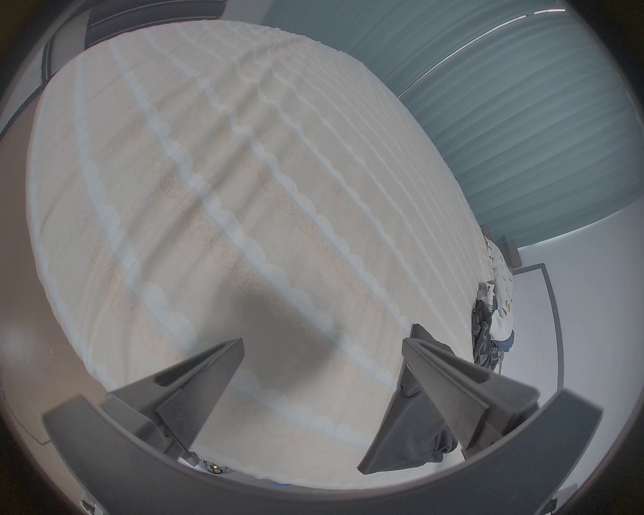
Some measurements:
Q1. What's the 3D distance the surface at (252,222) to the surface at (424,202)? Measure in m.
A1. Roughly 0.394 meters

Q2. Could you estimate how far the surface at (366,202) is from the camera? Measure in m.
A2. Roughly 0.233 meters

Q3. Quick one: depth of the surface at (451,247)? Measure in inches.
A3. Roughly 16.2 inches

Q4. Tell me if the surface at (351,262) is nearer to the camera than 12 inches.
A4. Yes

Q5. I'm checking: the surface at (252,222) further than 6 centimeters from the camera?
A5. Yes

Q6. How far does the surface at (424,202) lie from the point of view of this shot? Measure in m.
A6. Roughly 0.369 meters

